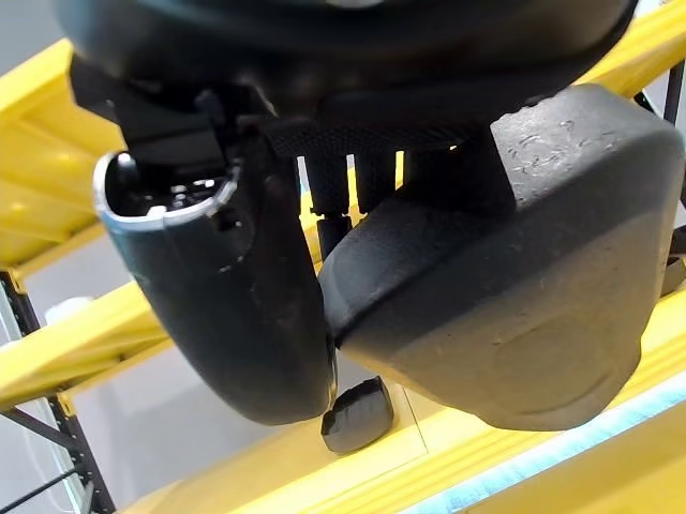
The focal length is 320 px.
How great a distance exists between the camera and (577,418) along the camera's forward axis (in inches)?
4.31

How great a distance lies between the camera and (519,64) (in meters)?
0.04

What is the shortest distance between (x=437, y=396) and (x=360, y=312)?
0.134 feet

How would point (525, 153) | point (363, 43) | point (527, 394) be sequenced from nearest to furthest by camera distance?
point (363, 43) → point (525, 153) → point (527, 394)

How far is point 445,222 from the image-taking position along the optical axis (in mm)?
76

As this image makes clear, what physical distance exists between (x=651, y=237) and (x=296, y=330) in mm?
86

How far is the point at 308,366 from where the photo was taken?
0.261 feet

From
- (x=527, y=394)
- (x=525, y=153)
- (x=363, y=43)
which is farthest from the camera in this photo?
(x=527, y=394)

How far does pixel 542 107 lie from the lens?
72 mm

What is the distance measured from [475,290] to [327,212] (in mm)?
69

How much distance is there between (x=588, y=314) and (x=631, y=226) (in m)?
0.03

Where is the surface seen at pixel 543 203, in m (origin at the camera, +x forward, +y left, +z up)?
(0.066, -0.041, 0.013)

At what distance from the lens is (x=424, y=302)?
3.01 inches

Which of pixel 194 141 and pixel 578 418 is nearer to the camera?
pixel 194 141

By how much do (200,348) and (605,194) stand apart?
0.09 meters

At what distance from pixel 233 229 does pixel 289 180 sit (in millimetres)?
19

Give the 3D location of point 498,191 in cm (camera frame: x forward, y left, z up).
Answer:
(7.0, -3.4, 1.6)

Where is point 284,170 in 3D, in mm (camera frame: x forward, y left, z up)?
(65, 12, 19)

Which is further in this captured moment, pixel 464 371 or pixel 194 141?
pixel 464 371

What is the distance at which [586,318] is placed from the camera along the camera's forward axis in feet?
0.28

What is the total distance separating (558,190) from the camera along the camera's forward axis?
0.07 meters

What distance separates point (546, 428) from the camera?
0.11 metres
